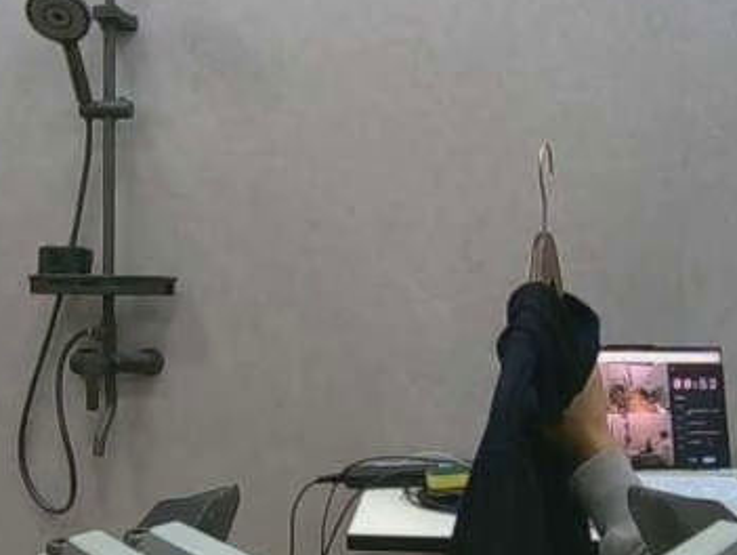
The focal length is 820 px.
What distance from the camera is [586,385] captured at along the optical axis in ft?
2.546

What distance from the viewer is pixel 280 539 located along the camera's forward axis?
5.704ft

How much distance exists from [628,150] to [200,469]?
1.117 m

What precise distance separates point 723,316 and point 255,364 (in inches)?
38.36

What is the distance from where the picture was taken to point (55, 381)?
1.788m

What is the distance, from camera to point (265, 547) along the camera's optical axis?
5.706ft

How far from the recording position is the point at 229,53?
5.792 feet

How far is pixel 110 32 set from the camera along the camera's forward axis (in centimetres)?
174.1

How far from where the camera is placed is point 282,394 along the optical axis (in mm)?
1743

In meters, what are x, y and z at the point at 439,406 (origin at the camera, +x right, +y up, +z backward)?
(0.150, -0.270, -1.710)

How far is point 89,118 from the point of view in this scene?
1734 millimetres

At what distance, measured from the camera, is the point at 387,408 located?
172.1cm

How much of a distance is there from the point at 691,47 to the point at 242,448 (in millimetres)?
1246

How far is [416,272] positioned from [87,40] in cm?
85.7

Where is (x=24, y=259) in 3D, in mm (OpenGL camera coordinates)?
(-741, 37, -1806)

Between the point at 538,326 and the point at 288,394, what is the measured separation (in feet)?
3.550

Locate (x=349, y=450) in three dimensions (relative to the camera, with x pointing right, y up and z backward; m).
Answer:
(-0.038, -0.365, -1.724)

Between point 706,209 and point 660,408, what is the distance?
17.73 inches
